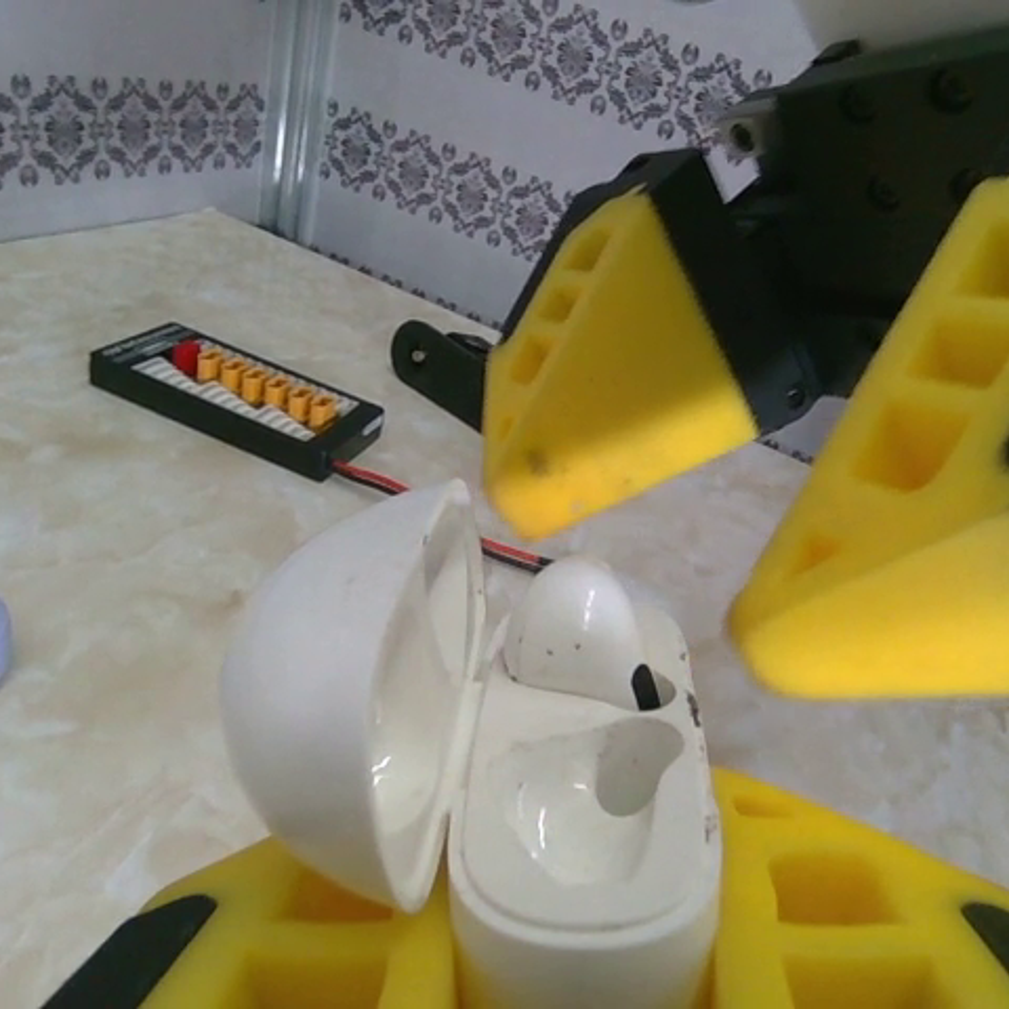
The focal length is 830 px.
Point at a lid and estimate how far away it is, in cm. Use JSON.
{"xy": [347, 688], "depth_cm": 5.4}
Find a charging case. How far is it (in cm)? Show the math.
Pixel: (385, 734)
Endpoints: (284, 565), (713, 936)
Size in the image = √((713 - 284)² + (936 - 565)²) = 567 px
Real size ≈ 4.2 cm
Distance from the camera = focal length · real size / size in the image = 830 · 4.2 / 567 = 6.1 cm
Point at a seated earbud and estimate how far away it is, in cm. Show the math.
Pixel: (572, 640)
Endpoints: (577, 695), (607, 568)
Size in the image = √((607 - 577)² + (695 - 568)²) = 130 px
Real size ≈ 1.3 cm
Distance from the camera = focal length · real size / size in the image = 830 · 1.3 / 130 = 8.3 cm
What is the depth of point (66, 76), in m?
0.548
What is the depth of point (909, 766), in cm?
37.7
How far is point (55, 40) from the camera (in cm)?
53.2
